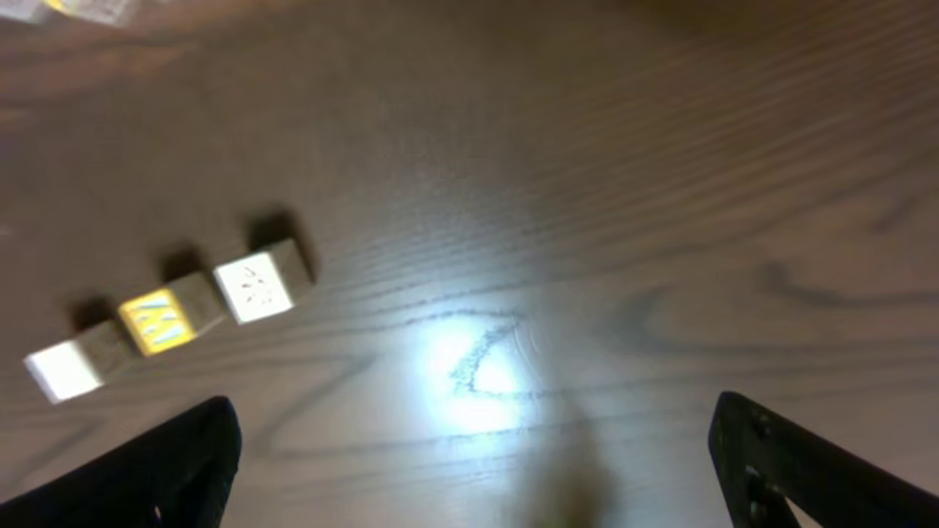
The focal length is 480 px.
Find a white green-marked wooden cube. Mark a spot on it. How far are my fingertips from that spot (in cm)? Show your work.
Where the fingertips would meet: pixel (464, 436), depth ~ 9.5 cm
White green-marked wooden cube: pixel (266, 280), depth ~ 22.8 cm
Forward = object depth - fingertip depth = 22.8 - 9.5 = 13.3 cm
Right of the fingertips ~ -9.5 cm
Down from the fingertips ~ -2.6 cm
Total distance = sqrt(forward**2 + right**2 + down**2) = sqrt(13.3**2 + (-9.5)**2 + (-2.6)**2) = 16.5 cm
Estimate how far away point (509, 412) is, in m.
0.270
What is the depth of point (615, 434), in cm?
26.8
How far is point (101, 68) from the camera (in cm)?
23.5
